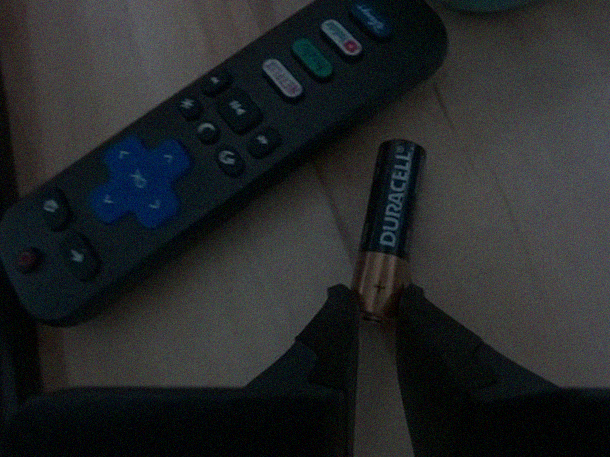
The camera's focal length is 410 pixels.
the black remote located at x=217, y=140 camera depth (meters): 0.11
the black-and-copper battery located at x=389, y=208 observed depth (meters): 0.10
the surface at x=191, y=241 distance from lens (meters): 0.11
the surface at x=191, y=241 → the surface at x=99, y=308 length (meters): 0.03
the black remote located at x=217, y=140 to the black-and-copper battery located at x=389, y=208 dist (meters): 0.05
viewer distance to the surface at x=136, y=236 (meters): 0.10
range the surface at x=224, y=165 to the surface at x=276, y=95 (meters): 0.02
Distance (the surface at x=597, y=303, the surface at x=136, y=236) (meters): 0.12
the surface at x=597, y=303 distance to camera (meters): 0.10
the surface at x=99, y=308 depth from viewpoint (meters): 0.11
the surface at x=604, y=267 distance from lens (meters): 0.10
